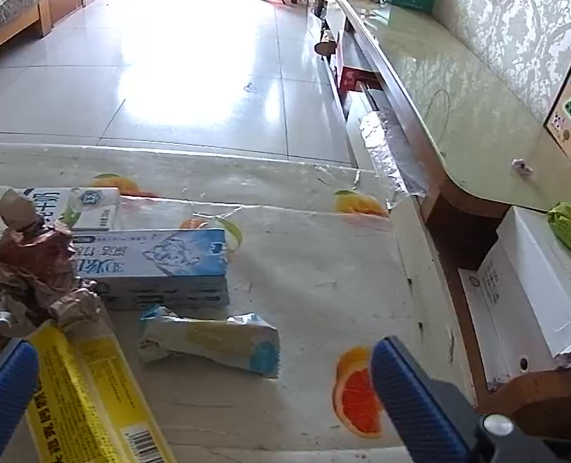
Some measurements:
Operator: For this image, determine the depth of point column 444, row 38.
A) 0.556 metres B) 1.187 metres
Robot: B
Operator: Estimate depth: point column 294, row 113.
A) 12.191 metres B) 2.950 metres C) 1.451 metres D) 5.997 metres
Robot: C
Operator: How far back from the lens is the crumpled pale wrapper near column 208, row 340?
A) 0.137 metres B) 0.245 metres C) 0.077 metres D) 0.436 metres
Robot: B
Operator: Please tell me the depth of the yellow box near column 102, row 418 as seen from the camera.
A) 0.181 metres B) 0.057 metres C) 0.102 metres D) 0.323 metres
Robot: A
